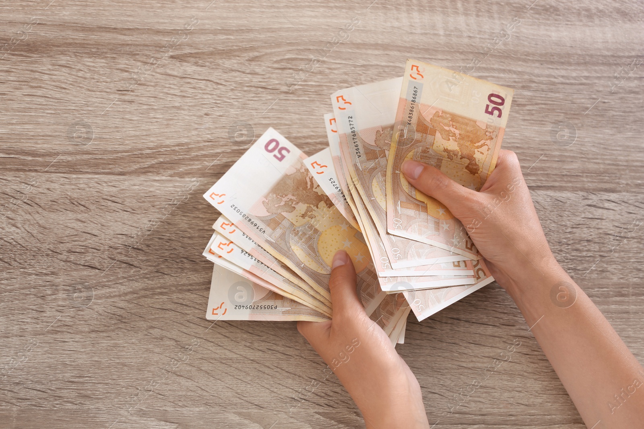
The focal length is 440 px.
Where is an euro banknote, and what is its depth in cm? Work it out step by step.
Location: (444, 144)
Opposite edges: (422, 241), (457, 72)
Size in the image = sqrt((457 - 422)**2 + (241 - 72)**2) = 173 px
Real size ~ 12.8 cm
Depth = focal length * real size / size in the image = 440 * 12.8 / 173 = 32.6 cm
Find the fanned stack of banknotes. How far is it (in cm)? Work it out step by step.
Location: (358, 204)
Opposite edges: (209, 306), (512, 91)
Size in the image = sqrt((512 - 209)**2 + (306 - 91)**2) = 372 px
Real size ~ 28.3 cm
Depth = focal length * real size / size in the image = 440 * 28.3 / 372 = 33.5 cm
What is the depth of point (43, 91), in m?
0.364
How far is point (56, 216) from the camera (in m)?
0.351
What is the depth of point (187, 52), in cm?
37.2
